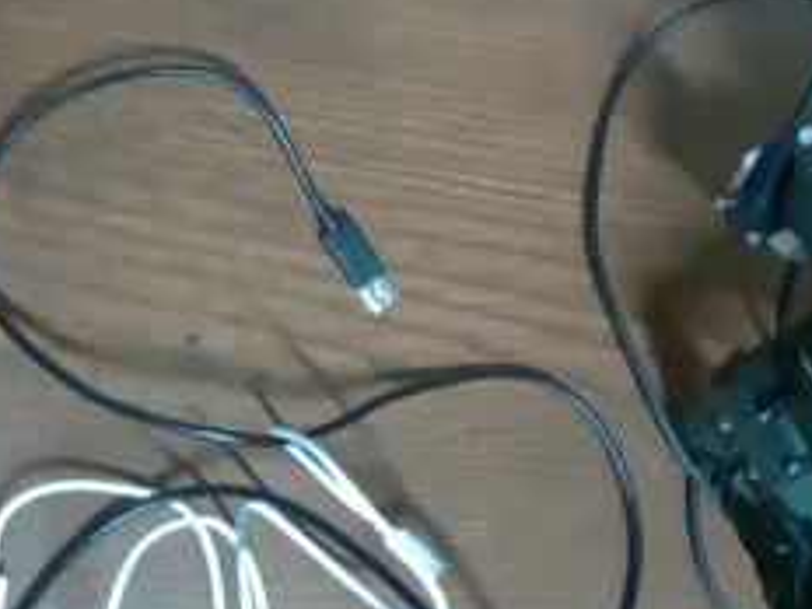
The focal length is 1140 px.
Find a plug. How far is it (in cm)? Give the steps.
Position in the image: (355, 257)
Edge pixels: (329, 219), (387, 306)
Apparent span = sqrt((387 - 329)**2 + (306 - 219)**2) = 105 px
Physical span ~ 4.3 cm
Distance from the camera = focal length * physical span / apparent span = 1140 * 4.3 / 105 = 46.7 cm
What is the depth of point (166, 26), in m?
0.48
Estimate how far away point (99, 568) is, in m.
0.42
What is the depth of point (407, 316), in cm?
47.5
